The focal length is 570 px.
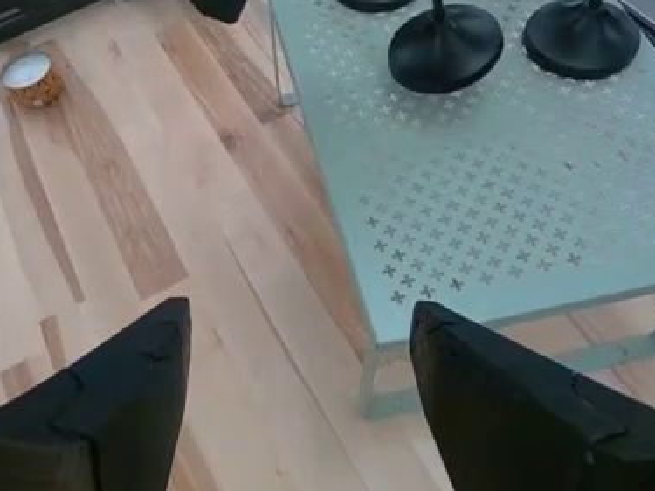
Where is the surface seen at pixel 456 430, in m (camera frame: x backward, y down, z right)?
(-0.092, 0.029, 0.019)

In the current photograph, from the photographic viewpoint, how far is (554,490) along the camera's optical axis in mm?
69

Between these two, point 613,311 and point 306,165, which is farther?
point 306,165

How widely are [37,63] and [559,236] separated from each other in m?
0.53

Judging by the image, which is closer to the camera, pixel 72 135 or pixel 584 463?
pixel 584 463

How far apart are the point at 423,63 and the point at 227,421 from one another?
0.948ft

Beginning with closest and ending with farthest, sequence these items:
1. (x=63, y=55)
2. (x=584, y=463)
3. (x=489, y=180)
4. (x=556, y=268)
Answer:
(x=584, y=463)
(x=556, y=268)
(x=489, y=180)
(x=63, y=55)

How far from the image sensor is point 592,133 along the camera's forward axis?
0.36 metres

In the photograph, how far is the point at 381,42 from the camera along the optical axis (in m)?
0.40

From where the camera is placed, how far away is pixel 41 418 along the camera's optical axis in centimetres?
5.8

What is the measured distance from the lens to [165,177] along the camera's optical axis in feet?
1.75

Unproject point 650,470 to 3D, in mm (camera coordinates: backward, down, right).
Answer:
(-56, 20, 29)

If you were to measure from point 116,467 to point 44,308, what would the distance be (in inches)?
18.36

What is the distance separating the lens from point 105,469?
0.198ft

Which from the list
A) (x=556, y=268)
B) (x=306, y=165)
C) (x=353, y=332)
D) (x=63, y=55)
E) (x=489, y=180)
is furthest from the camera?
(x=63, y=55)

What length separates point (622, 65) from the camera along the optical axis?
379 millimetres

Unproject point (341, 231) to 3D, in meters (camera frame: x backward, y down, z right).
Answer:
(-0.331, -0.008, 0.007)

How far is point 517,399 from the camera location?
0.07 m

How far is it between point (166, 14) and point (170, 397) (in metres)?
0.66

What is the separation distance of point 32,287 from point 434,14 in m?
0.40

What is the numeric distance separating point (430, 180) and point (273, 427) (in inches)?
8.58

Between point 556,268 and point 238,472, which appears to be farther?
point 238,472

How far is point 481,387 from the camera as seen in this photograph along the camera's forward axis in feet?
0.27
